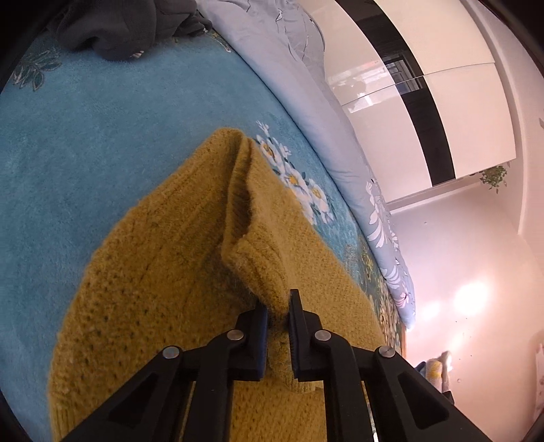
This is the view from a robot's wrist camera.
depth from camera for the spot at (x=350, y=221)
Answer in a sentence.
The spot at (x=350, y=221) sits about 20.8 inches away.
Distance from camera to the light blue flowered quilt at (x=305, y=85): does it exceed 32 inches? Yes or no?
No.
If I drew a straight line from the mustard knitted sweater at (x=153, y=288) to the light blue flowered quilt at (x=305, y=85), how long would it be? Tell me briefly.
22.5 inches or so.
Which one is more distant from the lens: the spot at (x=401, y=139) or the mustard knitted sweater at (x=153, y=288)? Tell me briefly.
The spot at (x=401, y=139), by depth.
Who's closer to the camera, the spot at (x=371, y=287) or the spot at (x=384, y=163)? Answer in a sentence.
The spot at (x=371, y=287) is nearer the lens.
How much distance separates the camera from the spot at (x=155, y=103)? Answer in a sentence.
I'd estimate 5.7 inches.
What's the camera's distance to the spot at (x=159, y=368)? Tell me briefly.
About 2.1 inches from the camera.
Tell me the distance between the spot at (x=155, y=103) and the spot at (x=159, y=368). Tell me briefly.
Just about 8.3 inches.
